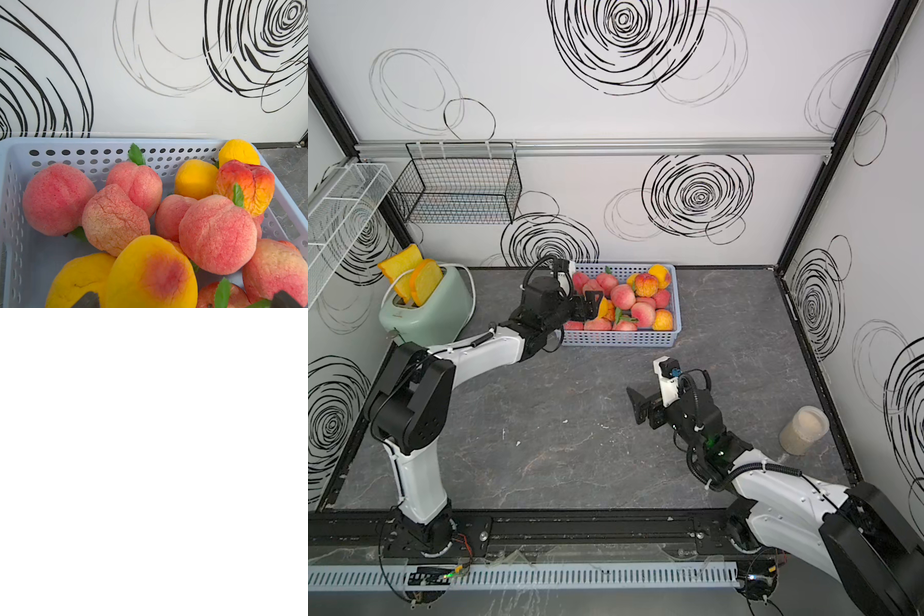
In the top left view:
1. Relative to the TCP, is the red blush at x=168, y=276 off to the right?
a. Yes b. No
b
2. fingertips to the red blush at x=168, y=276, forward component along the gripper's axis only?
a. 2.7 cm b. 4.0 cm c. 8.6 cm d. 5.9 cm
b
